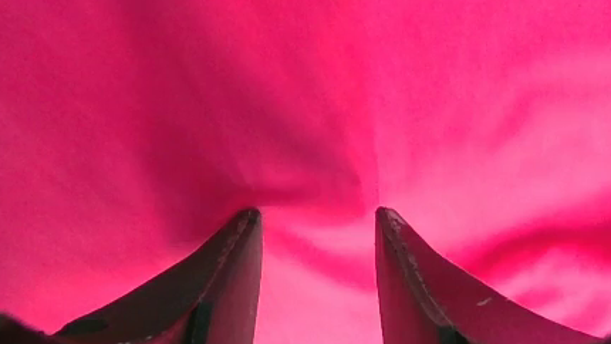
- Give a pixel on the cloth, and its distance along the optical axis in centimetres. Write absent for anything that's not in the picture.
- (306, 64), 12.3 cm
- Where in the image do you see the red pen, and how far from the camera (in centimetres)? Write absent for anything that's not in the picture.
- absent
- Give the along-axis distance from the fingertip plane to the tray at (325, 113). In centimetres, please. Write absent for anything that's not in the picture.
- absent
